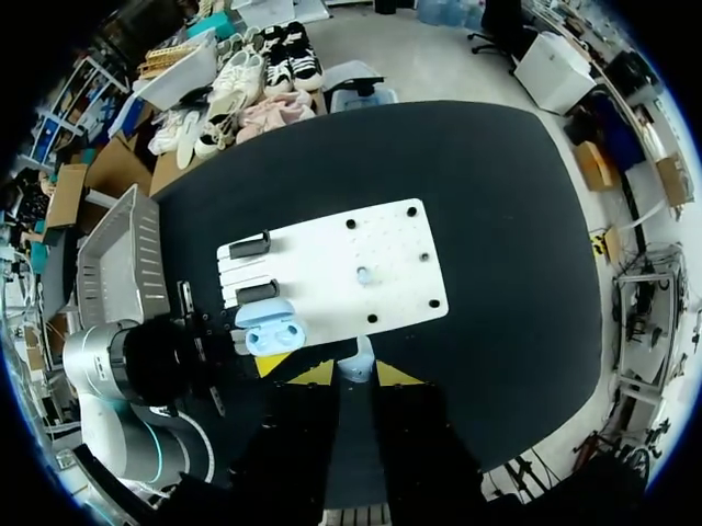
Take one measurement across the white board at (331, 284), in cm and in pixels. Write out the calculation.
True size: about 15.7 cm
Edges: (317, 219), (344, 339)
Apparent size = sqrt((344 - 317)^2 + (339 - 219)^2) = 123 px
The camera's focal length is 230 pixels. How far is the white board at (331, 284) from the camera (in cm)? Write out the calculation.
Distance from the camera = focal length * true size / apparent size = 230 * 15.7 / 123 = 29.4 cm
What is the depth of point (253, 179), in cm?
30.9
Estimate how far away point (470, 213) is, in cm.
29.4
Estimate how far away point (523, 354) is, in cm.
28.1
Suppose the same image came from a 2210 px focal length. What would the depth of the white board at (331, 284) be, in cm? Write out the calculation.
Distance from the camera = focal length * true size / apparent size = 2210 * 15.7 / 123 = 282.1 cm
